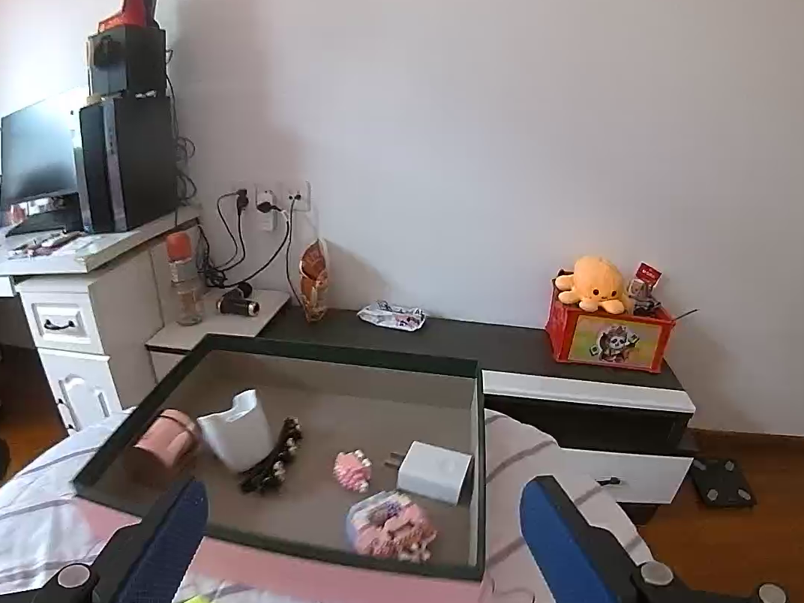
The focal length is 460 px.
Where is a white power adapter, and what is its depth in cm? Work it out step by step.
Pixel: (430, 470)
Opposite edges: (401, 463), (463, 480)
Size in pixels = sqrt((463 - 401)^2 + (480 - 463)^2) = 64 px
True size ≈ 4.9 cm
Distance from the camera = focal length * true size / size in pixels = 460 * 4.9 / 64 = 35.2 cm
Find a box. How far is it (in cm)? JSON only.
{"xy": [284, 541], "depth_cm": 24.6}
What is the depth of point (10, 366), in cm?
187.6
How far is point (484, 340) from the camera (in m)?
1.261
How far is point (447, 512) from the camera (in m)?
0.330
